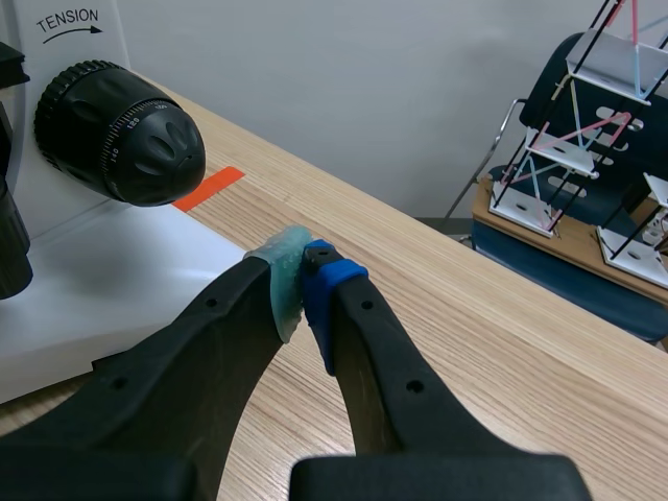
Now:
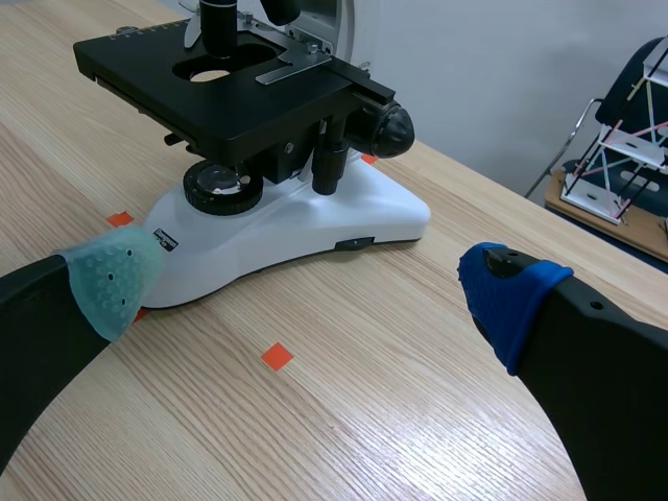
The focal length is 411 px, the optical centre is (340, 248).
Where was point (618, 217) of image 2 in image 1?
[550, 230]
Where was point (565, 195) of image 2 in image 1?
[493, 207]
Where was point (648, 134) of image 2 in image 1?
[575, 137]
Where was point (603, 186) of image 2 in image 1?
[533, 194]
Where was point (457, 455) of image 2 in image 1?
out of view
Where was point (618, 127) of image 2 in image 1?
[545, 131]
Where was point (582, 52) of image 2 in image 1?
[501, 48]
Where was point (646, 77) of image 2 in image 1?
[571, 74]
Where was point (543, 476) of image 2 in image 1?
out of view
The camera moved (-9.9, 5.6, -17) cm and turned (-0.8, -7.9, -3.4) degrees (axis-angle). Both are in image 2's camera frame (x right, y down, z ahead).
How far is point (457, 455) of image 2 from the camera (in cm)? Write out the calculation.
Same point in image 1: out of view, so can't triangulate
Estimated depth ≈ 30.4 cm
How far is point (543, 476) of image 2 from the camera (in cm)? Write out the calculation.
Same point in image 1: out of view, so can't triangulate
Estimated depth ≈ 30.5 cm
